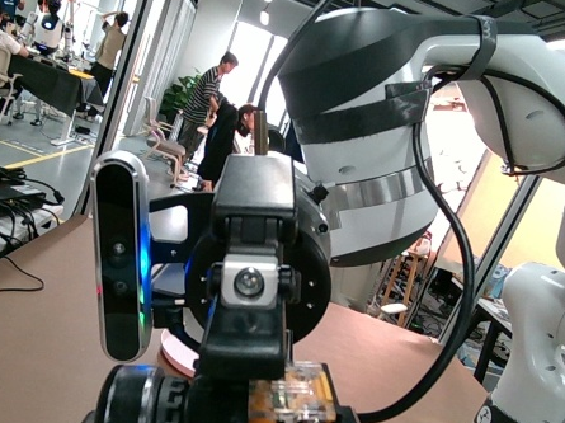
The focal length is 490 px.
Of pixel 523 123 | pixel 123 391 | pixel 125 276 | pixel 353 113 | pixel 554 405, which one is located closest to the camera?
pixel 123 391

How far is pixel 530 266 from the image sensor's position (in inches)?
39.19

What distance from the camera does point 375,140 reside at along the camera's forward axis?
13.99 inches

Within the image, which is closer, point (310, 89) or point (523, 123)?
point (310, 89)

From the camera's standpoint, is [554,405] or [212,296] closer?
[212,296]

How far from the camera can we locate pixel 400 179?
360 millimetres

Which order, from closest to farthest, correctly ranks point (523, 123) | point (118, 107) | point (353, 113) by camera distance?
1. point (353, 113)
2. point (523, 123)
3. point (118, 107)

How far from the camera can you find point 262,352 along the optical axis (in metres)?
0.126

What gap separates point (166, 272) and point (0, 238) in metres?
0.975

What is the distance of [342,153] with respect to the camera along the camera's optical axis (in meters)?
0.359

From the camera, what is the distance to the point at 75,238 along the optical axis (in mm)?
1267

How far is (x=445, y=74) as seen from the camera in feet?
1.364

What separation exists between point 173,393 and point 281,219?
2.71 inches

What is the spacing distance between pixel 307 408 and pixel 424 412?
1169 millimetres

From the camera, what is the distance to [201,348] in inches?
5.08

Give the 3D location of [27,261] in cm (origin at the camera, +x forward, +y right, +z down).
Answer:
(103.2, -55.6, 10.7)

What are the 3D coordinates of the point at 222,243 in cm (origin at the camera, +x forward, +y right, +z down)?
(20.3, -2.5, 1.3)

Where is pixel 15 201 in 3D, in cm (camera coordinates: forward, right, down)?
(116.9, -65.5, -2.6)

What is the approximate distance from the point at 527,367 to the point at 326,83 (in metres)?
0.819

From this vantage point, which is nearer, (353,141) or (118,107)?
(353,141)

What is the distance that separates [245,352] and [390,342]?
154.6 centimetres

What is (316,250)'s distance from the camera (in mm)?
229

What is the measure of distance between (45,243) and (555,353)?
1.123 meters
